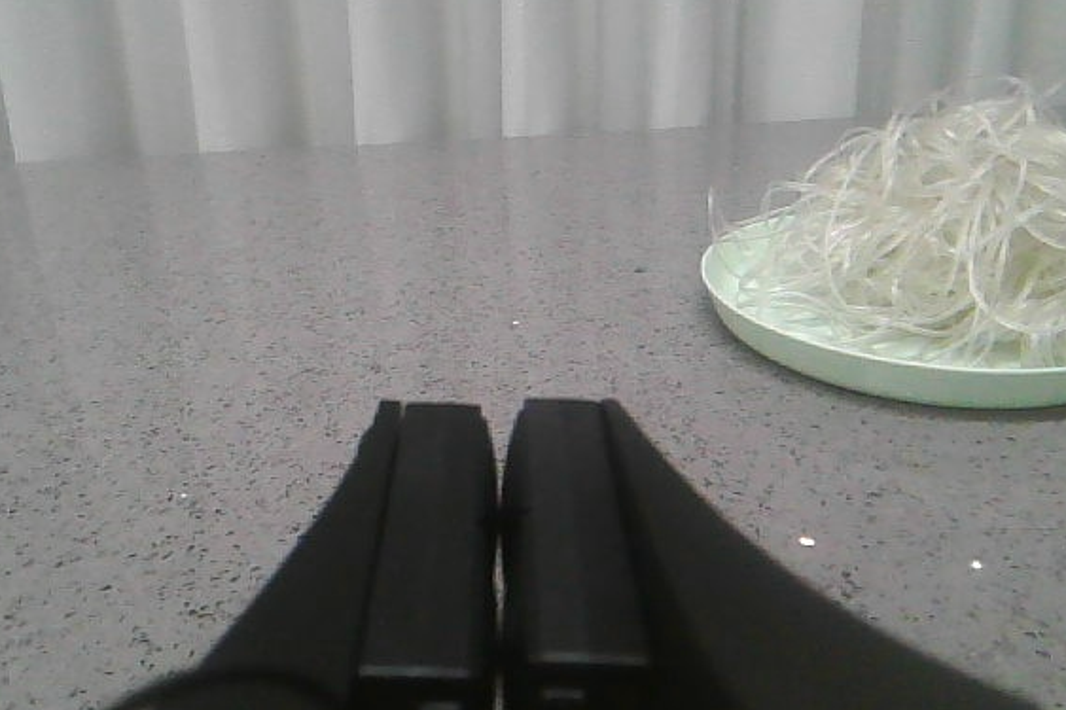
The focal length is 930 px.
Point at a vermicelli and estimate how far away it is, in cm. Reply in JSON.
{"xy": [953, 226], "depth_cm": 33.9}
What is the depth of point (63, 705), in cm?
22.0
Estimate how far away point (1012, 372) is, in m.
0.311
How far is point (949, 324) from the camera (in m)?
0.338
